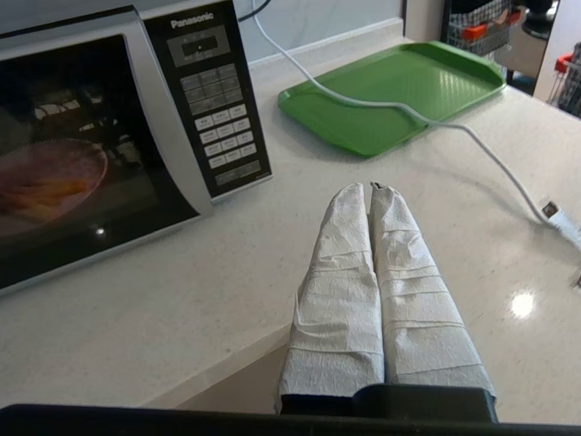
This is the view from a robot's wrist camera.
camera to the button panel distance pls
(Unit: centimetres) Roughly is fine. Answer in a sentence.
The estimated depth of the button panel from the camera is 52 centimetres.
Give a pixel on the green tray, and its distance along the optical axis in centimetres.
x=393, y=91, 83 centimetres
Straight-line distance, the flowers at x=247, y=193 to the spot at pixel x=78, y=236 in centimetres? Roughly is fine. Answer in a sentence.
I can't tell, because I don't see any flowers.
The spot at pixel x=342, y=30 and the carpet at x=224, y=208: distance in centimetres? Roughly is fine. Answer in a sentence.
The camera can't see the carpet from here.
